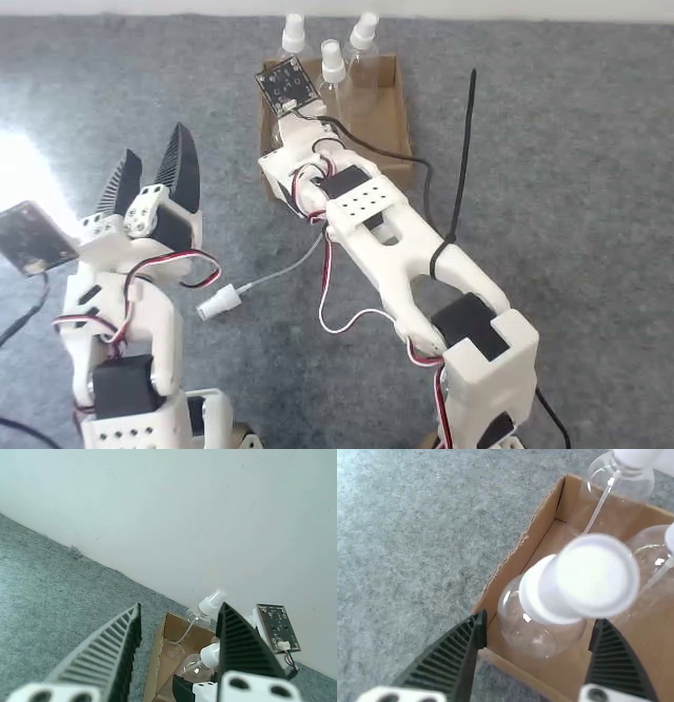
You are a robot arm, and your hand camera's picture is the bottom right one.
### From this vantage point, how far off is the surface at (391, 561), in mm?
225

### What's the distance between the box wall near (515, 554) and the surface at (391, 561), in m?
0.123

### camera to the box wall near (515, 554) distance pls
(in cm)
18.5

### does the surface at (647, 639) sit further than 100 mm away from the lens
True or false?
True

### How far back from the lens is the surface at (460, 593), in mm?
211

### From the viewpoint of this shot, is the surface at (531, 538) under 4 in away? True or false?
False

